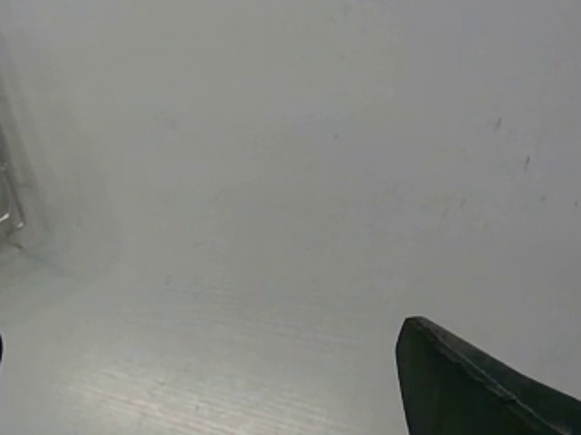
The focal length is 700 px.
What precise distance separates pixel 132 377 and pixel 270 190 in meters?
0.172

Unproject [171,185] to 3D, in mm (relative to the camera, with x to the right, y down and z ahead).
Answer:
(-96, -25, 553)

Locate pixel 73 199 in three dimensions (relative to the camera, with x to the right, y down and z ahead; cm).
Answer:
(-18.1, -1.5, 56.9)

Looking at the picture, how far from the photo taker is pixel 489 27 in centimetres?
54.9

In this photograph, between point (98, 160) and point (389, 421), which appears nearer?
point (389, 421)

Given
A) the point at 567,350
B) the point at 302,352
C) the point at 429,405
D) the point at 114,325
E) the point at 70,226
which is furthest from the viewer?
the point at 70,226

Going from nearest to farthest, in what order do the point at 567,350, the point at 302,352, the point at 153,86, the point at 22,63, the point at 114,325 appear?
the point at 567,350 → the point at 302,352 → the point at 114,325 → the point at 153,86 → the point at 22,63

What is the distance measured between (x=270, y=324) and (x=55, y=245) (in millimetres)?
197

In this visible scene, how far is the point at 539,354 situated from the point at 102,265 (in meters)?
0.318

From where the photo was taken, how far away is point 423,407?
0.133m

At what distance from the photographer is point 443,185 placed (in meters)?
0.501

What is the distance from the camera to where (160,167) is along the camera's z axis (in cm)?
56.3

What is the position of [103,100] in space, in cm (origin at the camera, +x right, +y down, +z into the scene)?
(-16.5, -10.4, 60.7)

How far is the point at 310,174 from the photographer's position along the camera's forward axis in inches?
20.83

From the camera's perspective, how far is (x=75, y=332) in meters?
0.517

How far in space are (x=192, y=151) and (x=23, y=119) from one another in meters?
0.177

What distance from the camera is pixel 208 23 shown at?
2.023ft

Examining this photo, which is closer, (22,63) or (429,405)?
(429,405)

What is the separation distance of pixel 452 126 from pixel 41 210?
0.335m

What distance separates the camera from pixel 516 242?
47.3 cm

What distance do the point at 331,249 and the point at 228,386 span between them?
120mm

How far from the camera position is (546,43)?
1.745 ft
